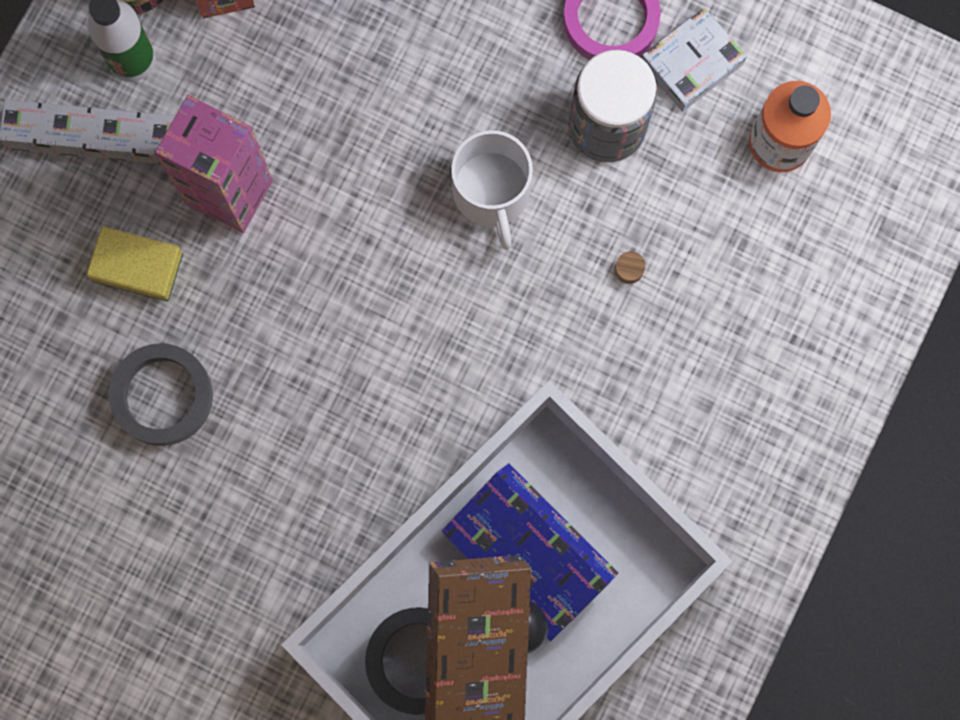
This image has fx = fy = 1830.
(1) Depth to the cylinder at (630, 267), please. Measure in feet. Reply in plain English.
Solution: I'd estimate 6.4 feet.
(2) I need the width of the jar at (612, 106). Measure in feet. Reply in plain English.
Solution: About 0.3 feet, judging by the image.
